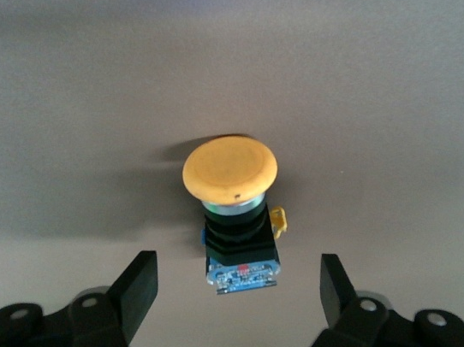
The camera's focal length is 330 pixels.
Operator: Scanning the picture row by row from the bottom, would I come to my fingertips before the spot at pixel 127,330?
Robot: no
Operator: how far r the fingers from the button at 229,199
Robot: 61 mm
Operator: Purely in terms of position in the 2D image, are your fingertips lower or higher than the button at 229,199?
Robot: lower
